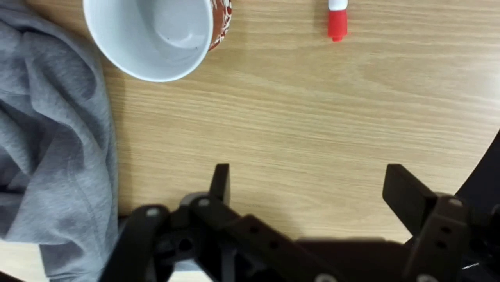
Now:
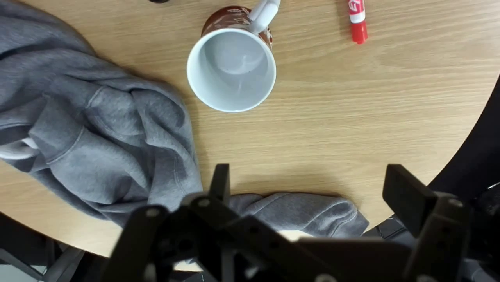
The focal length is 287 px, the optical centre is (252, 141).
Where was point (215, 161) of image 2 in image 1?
[139, 163]
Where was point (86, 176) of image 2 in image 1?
out of view
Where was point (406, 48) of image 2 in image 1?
[397, 63]
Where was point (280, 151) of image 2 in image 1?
hidden
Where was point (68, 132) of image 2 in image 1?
out of view
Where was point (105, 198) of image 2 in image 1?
out of view
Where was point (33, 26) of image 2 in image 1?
out of view
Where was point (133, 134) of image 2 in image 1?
[16, 92]
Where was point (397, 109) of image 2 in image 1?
[375, 142]
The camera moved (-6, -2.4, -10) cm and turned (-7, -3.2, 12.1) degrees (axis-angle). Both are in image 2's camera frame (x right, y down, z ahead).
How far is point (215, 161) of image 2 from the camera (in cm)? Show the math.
In image 1: (139, 163)
Lens distortion: small
Corrected for the turn = (139, 163) rotated by (7, 3.2, -12.1) degrees = (161, 149)
Shift in x = 161 - 215 = -54 px
Pixels from centre = 161 - 252 = -91 px
Depth = (focal length * move right - pixels from centre * move ahead) / shift = (287 * (-6) - (-91) * (-10)) / (-54) = (-1722 - 910) / (-54) = -2632 / (-54) = 48.7 cm
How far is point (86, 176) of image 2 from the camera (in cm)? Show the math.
In image 1: out of view, so can't triangulate
Depth by eye: about 40.9 cm
